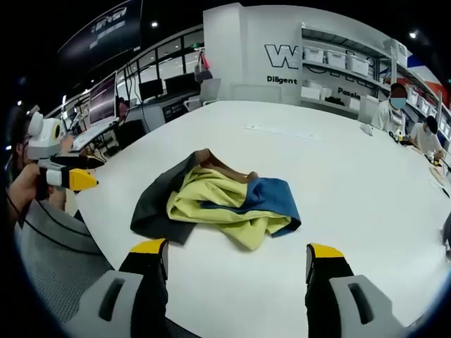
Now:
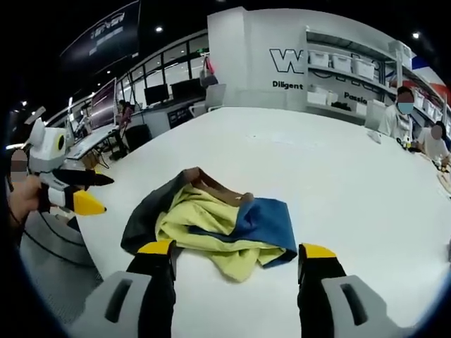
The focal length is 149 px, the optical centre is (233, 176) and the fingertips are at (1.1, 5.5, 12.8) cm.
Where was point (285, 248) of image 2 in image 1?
[290, 218]
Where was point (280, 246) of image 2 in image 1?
[286, 215]
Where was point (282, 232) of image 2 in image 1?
[286, 205]
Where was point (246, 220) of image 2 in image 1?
[255, 193]
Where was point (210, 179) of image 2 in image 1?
[218, 161]
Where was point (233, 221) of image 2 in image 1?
[244, 194]
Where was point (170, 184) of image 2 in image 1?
[181, 165]
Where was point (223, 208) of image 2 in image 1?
[233, 184]
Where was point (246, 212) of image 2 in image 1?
[253, 187]
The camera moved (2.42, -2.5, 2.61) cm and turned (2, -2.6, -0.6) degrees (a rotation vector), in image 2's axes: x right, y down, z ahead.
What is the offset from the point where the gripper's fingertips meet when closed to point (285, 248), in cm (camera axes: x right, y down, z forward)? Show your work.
Match in image 1: (290, 218)
Lens distortion: too large to triangulate
Estimated depth: about 16.7 cm
Right of the camera: about 6.6 cm
Down from the camera: about 9.4 cm
From the fingertips = (right, down, depth) - fingertips = (6.6, 9.4, 16.7) - (1.1, 5.5, 12.8) = (5.5, 3.9, 3.9) cm
Between the fingers? no
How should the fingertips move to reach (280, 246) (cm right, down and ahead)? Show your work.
Match in image 1: (286, 215)
Lens distortion: too large to triangulate
Estimated depth: about 16.7 cm
Right of the camera: about 6.0 cm
Down from the camera: about 8.9 cm
From the fingertips = (right, down, depth) - fingertips = (6.0, 8.9, 16.7) - (1.1, 5.5, 12.8) = (4.9, 3.4, 3.9) cm
Between the fingers? no
